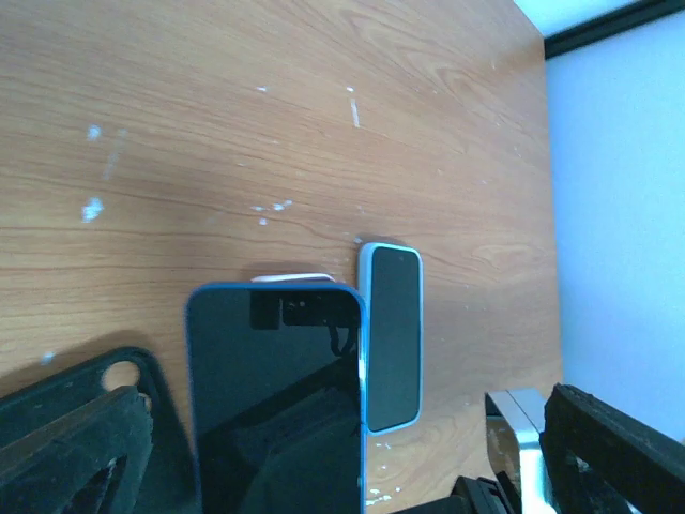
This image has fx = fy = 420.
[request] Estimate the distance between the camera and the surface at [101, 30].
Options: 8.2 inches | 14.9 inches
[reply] 8.2 inches
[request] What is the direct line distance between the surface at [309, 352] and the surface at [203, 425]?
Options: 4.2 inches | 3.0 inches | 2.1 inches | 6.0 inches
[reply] 2.1 inches
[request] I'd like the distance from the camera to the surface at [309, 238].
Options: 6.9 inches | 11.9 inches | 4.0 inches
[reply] 11.9 inches
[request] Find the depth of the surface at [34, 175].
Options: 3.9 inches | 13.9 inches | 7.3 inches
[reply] 7.3 inches
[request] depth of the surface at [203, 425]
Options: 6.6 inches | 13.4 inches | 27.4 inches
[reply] 6.6 inches
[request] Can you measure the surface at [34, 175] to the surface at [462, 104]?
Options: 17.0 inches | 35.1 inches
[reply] 17.0 inches
